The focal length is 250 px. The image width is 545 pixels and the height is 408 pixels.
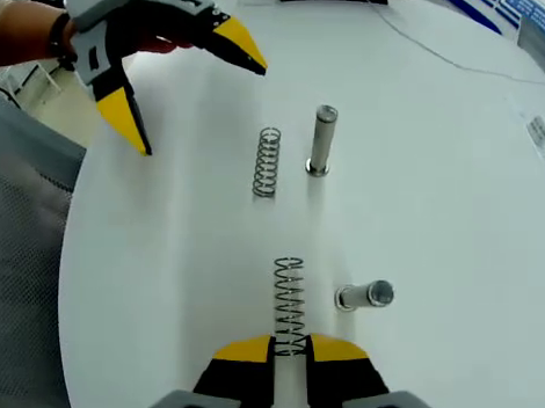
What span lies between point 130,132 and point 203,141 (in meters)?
0.08

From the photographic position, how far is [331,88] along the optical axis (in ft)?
0.70

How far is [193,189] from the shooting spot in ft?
0.58

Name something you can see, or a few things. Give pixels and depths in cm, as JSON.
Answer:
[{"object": "small steel coil spring", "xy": [288, 298], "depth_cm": 14.1}, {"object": "short upright metal pin", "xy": [364, 296], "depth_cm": 9.1}]

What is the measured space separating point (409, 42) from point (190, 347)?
443 millimetres

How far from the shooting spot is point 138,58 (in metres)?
0.27

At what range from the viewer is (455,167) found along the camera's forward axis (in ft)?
0.57

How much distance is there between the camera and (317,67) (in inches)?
9.02

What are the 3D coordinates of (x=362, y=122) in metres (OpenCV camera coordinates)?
(0.077, -0.072, 0.195)

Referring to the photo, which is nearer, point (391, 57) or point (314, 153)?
point (314, 153)

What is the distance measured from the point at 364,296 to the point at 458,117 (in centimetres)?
23.9

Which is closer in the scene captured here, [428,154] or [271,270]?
[271,270]

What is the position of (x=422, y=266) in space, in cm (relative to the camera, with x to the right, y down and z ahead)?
(10.4, 4.2, 14.3)

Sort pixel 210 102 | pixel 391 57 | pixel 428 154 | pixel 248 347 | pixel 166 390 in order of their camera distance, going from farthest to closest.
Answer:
pixel 391 57
pixel 210 102
pixel 428 154
pixel 166 390
pixel 248 347

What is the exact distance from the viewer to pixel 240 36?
135mm

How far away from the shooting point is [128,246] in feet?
0.53

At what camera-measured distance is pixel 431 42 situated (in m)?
0.27

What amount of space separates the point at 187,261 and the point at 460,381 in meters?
0.22
